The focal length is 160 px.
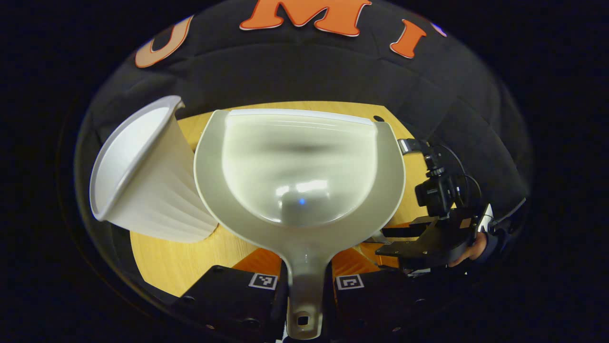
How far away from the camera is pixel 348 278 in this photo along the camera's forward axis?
6.2 cm

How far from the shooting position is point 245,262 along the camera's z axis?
3.20 inches

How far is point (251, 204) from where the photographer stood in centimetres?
13.0

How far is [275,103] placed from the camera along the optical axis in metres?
0.467

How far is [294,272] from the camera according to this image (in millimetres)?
78

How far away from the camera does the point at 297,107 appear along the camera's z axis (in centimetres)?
47.7

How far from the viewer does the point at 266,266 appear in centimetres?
7.8

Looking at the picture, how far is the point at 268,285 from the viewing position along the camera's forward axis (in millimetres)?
55

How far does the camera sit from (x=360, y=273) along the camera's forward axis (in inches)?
2.71
